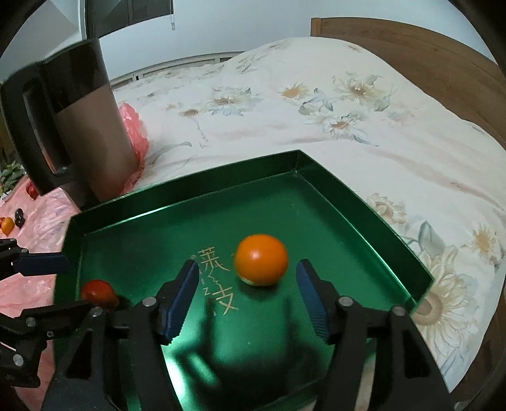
point-to-point distance the floral quilt seen at (378, 121)–the orange seen at (261, 259) (metres):
0.433
breadth of the orange seen at (261, 259) (metres):
0.038
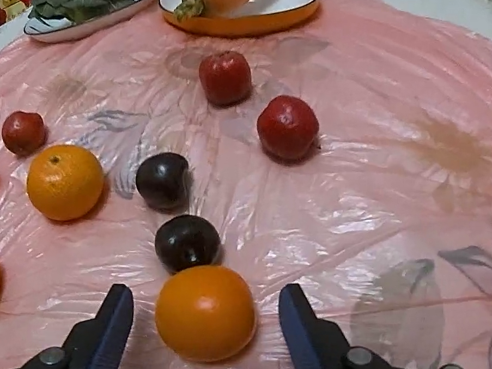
point-to-point distance the pink plastic sheet seen at (449, 133)–the orange seen at (204, 308) (metres):
0.184
